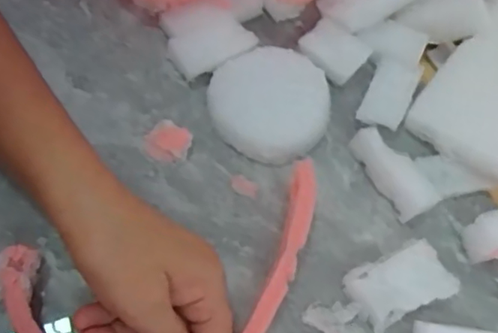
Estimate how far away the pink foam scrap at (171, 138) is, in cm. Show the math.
Opposite edges: (143, 139), (192, 139)
Physical size ≈ 3.1 cm
Apparent size = 192 - 143 = 49 px
Focal length ≈ 590 px
Distance from the camera = focal length × physical size / apparent size = 590 × 3.1 / 49 = 37.3 cm
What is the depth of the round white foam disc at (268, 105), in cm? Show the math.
Opposite edges: (207, 105), (330, 105)
Physical size ≈ 8.1 cm
Apparent size = 330 - 207 = 123 px
Distance from the camera = focal length × physical size / apparent size = 590 × 8.1 / 123 = 38.9 cm
